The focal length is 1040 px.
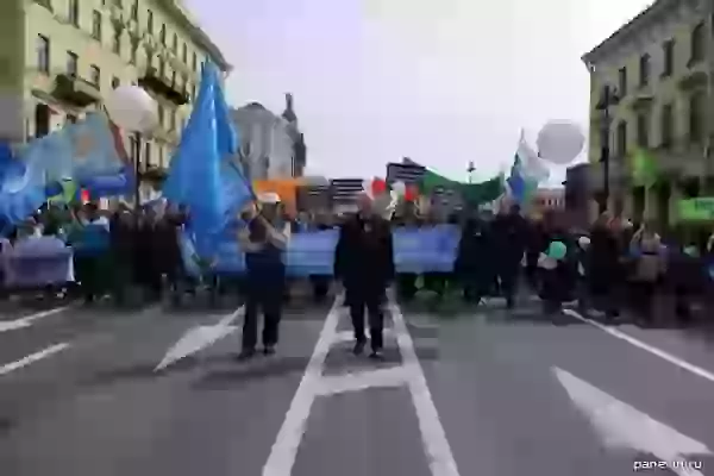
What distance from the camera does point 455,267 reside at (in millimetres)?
17250

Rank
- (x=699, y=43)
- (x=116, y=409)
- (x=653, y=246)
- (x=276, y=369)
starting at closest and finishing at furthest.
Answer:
(x=116, y=409), (x=276, y=369), (x=653, y=246), (x=699, y=43)

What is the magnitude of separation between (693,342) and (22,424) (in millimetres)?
8335

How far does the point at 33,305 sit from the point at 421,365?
8709mm

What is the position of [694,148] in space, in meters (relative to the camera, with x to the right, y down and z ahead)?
(12.15, -3.24, 37.38)

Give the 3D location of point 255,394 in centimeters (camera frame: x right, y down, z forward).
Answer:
(-85, 131, 870)

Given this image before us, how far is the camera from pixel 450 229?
17859mm

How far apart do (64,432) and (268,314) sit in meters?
4.02

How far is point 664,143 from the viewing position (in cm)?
4162

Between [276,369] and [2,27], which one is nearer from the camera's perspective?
[276,369]

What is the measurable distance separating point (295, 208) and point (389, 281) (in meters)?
14.3

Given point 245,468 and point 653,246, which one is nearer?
point 245,468

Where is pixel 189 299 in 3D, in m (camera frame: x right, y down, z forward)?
(-2.83, 1.04, 17.59)

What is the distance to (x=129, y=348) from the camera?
11.7 metres

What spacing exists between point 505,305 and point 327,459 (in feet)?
34.5

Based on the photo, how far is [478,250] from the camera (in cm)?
1680

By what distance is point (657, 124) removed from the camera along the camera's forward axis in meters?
42.5

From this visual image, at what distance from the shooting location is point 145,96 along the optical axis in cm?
1748

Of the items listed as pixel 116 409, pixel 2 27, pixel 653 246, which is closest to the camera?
pixel 116 409

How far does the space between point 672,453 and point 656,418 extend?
121cm

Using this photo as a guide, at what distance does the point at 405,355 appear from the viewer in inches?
439

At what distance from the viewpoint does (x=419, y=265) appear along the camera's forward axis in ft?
58.3

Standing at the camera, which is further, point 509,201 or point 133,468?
point 509,201
